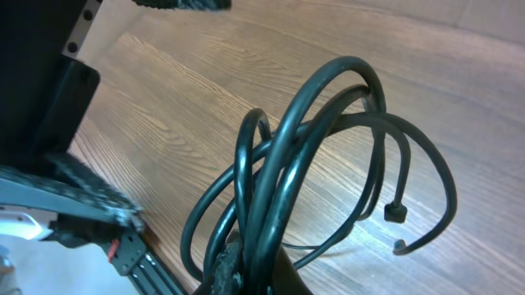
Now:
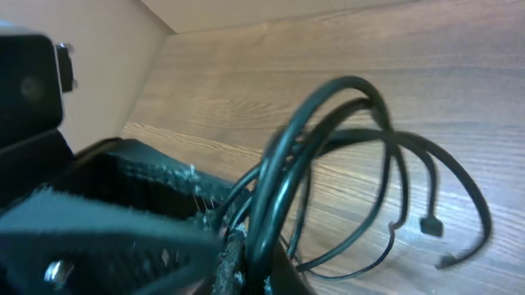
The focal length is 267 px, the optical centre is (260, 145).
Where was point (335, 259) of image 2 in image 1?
[295, 225]
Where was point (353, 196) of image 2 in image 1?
[332, 177]
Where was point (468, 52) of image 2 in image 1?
[480, 89]
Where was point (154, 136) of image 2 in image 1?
[152, 57]
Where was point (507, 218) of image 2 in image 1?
[455, 236]
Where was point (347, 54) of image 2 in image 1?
[373, 50]
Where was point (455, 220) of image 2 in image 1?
[413, 225]
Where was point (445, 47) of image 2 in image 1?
[462, 78]
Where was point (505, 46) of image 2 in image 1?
[511, 96]
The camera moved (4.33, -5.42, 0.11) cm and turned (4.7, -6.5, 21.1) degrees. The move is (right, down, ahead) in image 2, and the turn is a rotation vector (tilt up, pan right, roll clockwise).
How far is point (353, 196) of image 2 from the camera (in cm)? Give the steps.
Same point in image 1: (332, 177)
Lens distortion: small
Without the rotation = (332, 177) rotated by (-4.7, 6.5, -21.1) degrees = (377, 165)
Shift in y = 165 - 196 = -31 px
Pixels from centre = 165 - 145 = 20 px
Depth = (focal length · move down - pixels from centre · move ahead) / shift = (267 · (-5.42) - 20 · 0.11) / (-31) = (-1447.14 - 2.2) / (-31) = -1449.34 / (-31) = 46.8 cm
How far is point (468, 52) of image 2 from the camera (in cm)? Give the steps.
Same point in image 1: (480, 89)
Lens distortion: small
Without the rotation = (480, 89) rotated by (-4.7, 6.5, -21.1) degrees = (493, 20)
Shift in y = 20 - 52 = -32 px
Pixels from centre = 20 - 145 = -125 px
Depth = (focal length · move down - pixels from centre · move ahead) / shift = (267 · (-5.42) - (-125) · 0.11) / (-32) = (-1447.14 - (-13.75)) / (-32) = -1433.39 / (-32) = 44.8 cm
